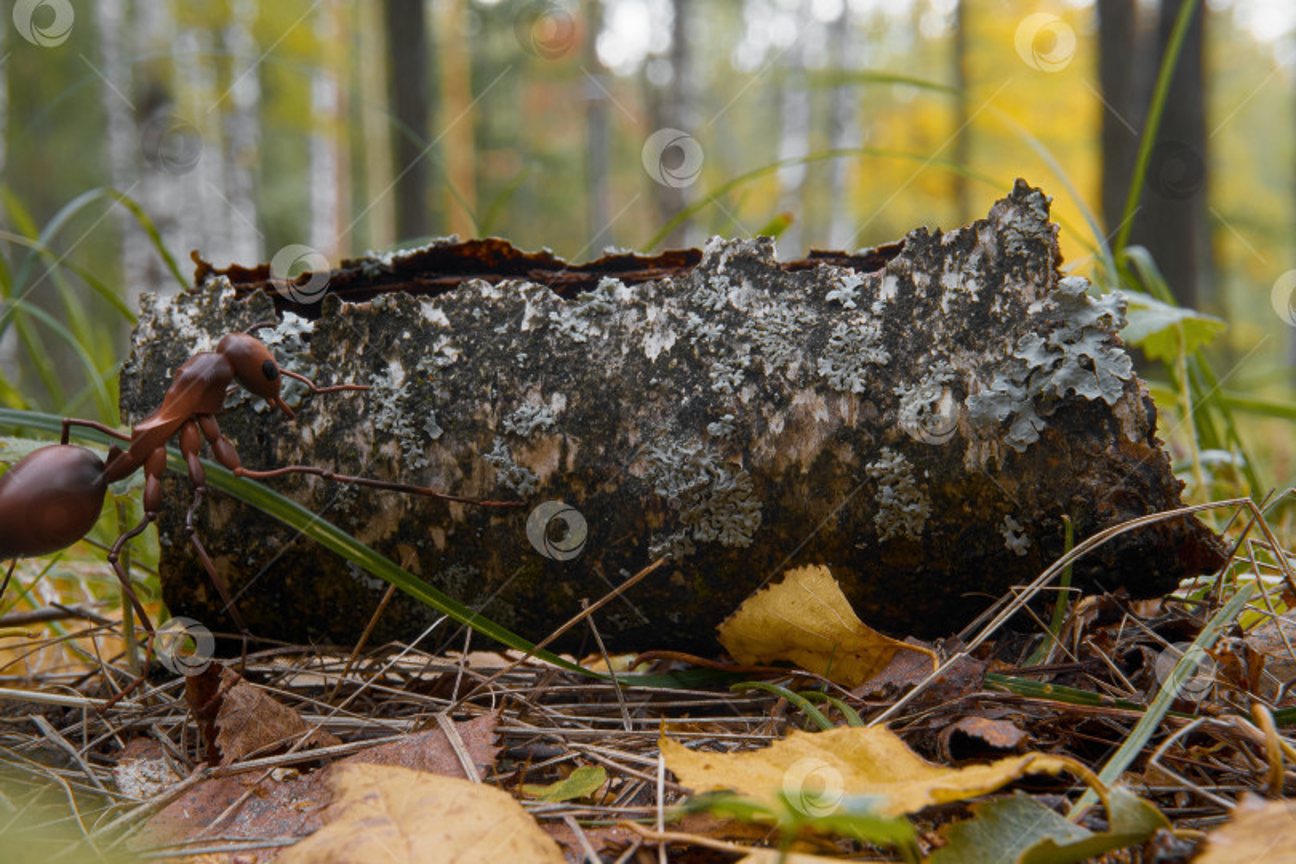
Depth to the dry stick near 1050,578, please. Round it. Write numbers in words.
Seventeen centimetres
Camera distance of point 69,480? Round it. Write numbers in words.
Eighteen centimetres
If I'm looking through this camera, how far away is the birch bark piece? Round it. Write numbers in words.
Eighteen centimetres
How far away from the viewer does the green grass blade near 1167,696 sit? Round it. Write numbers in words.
Fourteen centimetres
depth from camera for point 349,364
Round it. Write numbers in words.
Nineteen centimetres
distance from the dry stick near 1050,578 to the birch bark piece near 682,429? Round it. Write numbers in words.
Seven centimetres
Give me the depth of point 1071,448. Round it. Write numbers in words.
Seventeen centimetres
